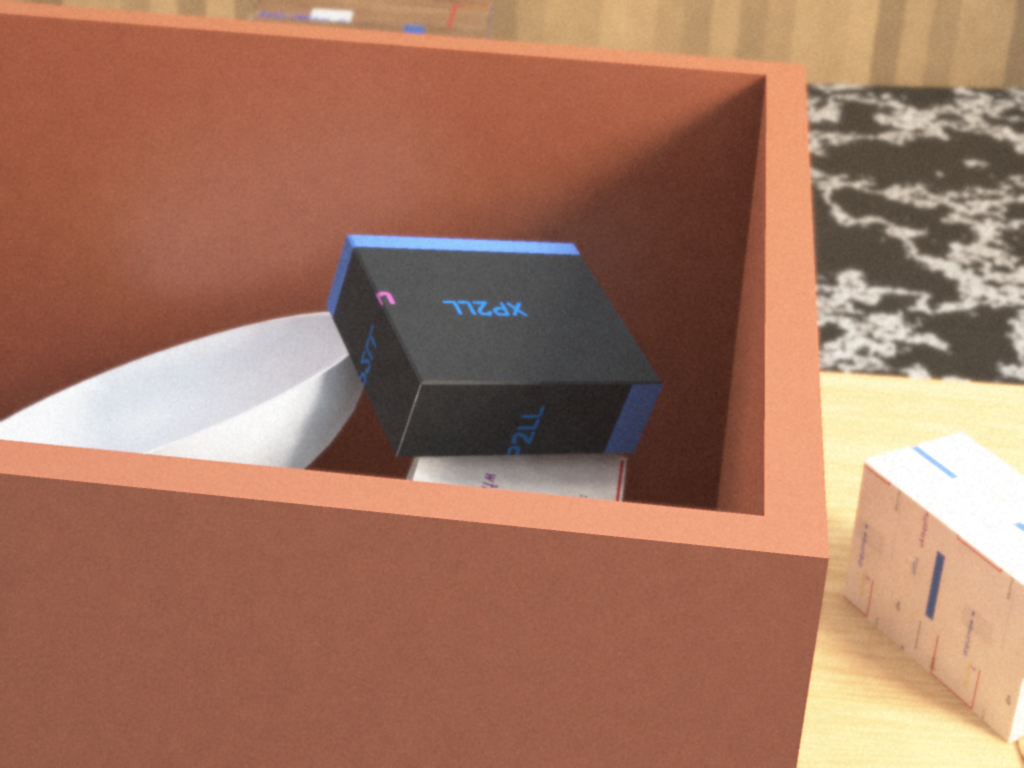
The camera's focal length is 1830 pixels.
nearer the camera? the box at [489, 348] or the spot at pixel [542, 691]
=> the spot at pixel [542, 691]
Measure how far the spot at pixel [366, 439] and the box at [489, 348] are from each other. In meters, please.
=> 0.176 m
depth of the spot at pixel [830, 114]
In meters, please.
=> 3.071 m
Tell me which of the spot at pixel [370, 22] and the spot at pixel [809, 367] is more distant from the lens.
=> the spot at pixel [370, 22]
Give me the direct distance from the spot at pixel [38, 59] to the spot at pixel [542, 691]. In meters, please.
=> 0.359 m
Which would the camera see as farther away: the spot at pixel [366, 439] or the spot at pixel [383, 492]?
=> the spot at pixel [366, 439]
